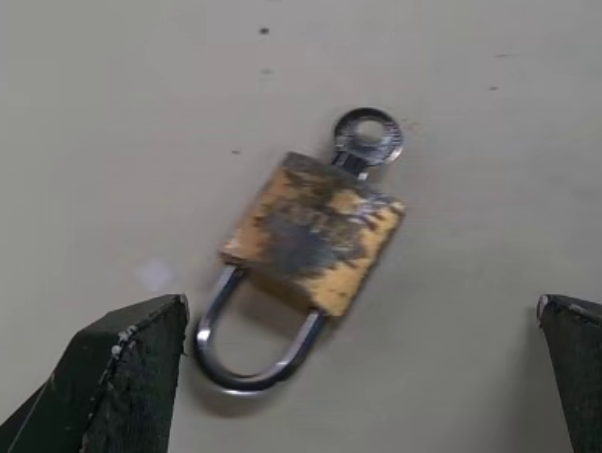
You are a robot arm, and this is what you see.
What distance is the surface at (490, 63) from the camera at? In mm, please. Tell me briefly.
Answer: Approximately 122 mm.
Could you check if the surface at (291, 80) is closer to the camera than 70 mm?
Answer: Nope.
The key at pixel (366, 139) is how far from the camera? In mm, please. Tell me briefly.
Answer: It's roughly 116 mm from the lens.
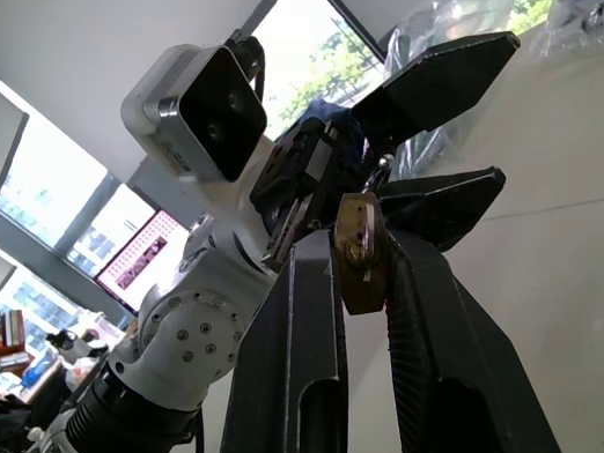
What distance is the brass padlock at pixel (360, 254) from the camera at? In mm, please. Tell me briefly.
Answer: Approximately 92 mm.
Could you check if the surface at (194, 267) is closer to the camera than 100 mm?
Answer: Nope.
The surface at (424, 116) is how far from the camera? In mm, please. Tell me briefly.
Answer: It's roughly 180 mm from the lens.
